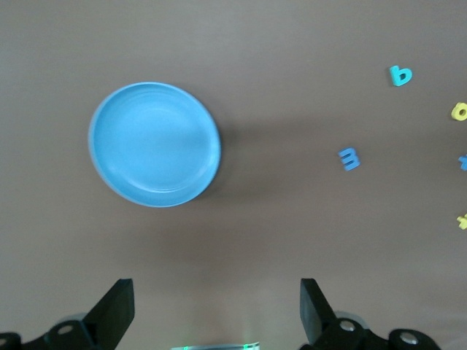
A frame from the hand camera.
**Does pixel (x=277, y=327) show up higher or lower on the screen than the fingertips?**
Lower.

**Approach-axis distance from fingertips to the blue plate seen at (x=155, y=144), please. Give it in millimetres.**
296 mm.

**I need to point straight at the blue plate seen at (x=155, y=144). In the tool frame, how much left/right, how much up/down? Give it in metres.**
Left: 0.12 m, then up: 0.09 m.

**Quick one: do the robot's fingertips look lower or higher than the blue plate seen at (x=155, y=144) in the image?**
Lower.

